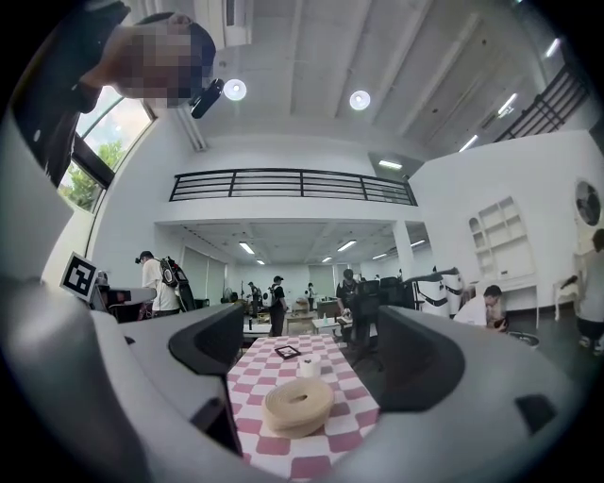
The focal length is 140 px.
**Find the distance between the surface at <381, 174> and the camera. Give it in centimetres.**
Close to 524.1 centimetres.

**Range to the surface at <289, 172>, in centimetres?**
That's 308.3 centimetres.

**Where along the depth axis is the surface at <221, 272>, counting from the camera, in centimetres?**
I'd estimate 577.2 centimetres.

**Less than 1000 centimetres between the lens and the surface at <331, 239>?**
Yes.

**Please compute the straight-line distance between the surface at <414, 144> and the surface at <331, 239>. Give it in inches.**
approx 212.3 inches

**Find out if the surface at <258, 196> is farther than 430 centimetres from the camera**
No.

